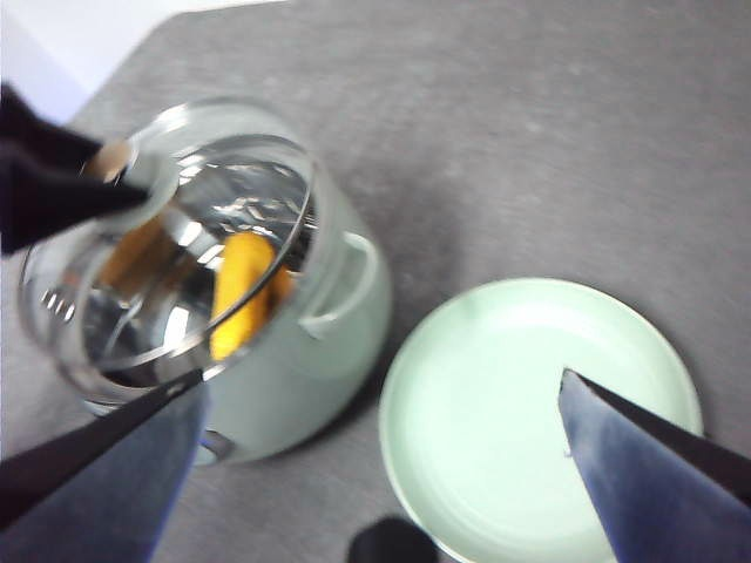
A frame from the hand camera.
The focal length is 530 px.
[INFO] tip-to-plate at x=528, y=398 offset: 102 mm right, 140 mm down, 202 mm forward
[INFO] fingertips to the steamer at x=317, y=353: 227 mm
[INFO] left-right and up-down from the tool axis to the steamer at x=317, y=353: 45 mm left, 102 mm down
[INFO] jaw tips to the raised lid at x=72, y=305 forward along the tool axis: 259 mm
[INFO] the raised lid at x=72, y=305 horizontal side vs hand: left
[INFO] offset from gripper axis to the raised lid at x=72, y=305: 239 mm left, 94 mm down
